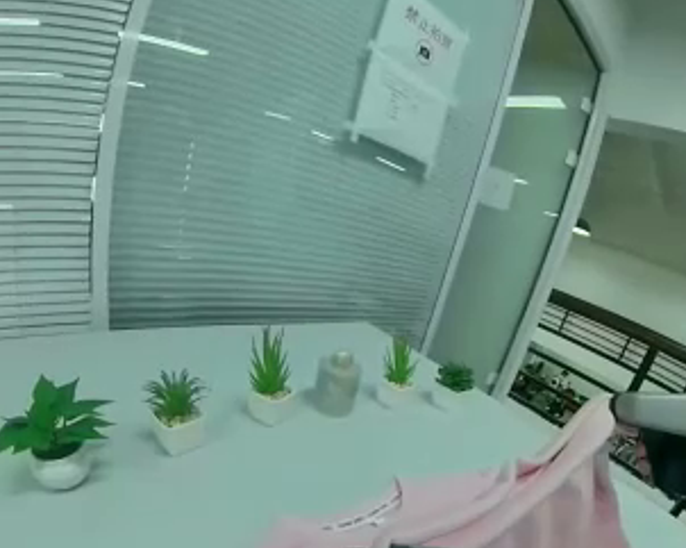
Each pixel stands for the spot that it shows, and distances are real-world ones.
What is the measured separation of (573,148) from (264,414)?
2177mm

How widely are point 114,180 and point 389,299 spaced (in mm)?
853

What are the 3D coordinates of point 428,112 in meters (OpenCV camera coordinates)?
(0.243, -0.492, 1.030)

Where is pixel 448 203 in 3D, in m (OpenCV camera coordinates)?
(0.362, -0.256, 1.210)

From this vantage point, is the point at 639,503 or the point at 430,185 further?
the point at 430,185

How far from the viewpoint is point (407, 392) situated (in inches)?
21.28

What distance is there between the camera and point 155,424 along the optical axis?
324mm

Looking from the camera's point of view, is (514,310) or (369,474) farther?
(514,310)

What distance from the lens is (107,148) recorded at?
1.978 feet

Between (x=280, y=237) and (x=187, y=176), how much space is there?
264 millimetres

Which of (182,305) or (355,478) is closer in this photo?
(355,478)

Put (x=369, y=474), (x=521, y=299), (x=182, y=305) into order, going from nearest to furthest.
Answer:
1. (x=369, y=474)
2. (x=182, y=305)
3. (x=521, y=299)

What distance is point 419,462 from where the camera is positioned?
40.1 centimetres

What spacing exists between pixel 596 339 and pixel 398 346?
195.2 centimetres

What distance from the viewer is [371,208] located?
1026 mm

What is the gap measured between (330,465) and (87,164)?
2.259ft

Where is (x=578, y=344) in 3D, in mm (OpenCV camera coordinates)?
(1466, 361, 1849)

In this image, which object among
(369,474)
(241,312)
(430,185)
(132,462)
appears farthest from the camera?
(430,185)

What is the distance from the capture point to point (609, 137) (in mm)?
2791

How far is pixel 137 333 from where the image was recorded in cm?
63.1

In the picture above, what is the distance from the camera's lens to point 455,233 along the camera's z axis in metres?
1.275

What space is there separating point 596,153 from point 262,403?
2301 mm

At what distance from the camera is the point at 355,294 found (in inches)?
42.35
